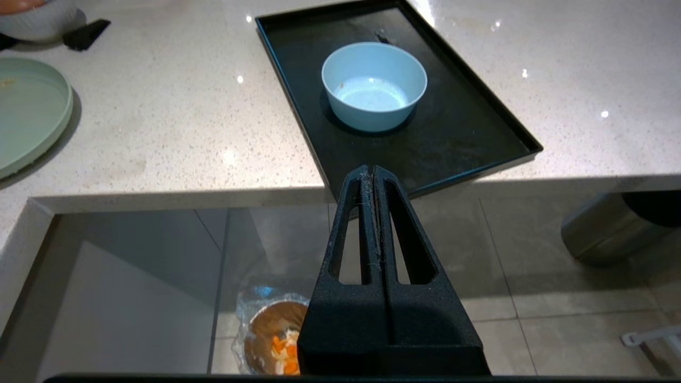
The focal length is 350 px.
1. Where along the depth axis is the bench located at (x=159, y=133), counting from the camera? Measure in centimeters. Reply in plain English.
From the viewpoint of this photo, the bench located at (x=159, y=133) is 41 cm away.
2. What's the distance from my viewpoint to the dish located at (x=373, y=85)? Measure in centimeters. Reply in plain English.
From the lens, the dish located at (x=373, y=85) is about 45 cm away.
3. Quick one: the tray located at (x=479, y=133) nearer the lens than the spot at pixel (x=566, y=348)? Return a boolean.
true
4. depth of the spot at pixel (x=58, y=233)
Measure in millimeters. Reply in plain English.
The spot at pixel (x=58, y=233) appears at a camera distance of 415 mm.
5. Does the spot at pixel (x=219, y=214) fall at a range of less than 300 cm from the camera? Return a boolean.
true
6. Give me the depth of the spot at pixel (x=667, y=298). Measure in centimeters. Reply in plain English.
Along the camera's viewing axis, the spot at pixel (x=667, y=298) is 115 cm out.
